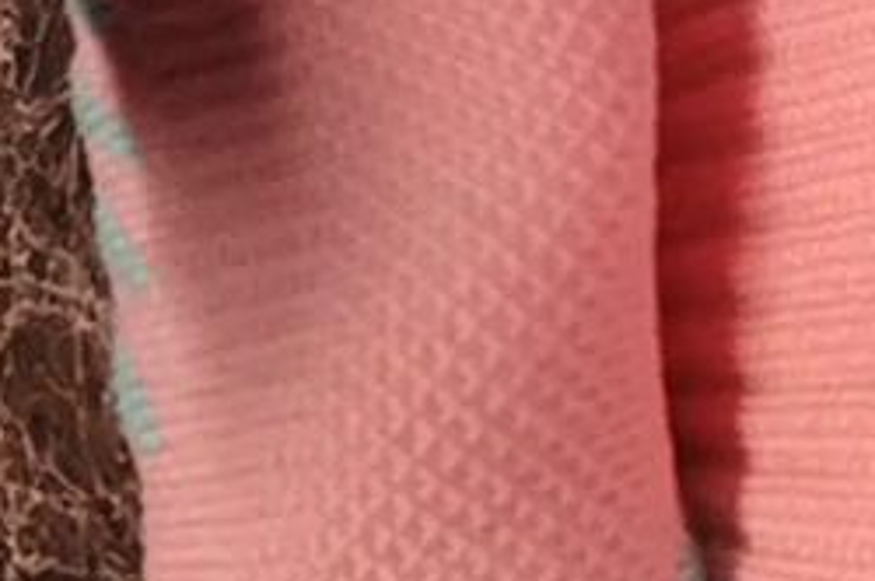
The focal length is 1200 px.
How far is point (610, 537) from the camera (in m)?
0.06
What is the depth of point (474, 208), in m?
0.06
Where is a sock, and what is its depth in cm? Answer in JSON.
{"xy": [362, 82], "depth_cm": 6.3}
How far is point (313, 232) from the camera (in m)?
0.06
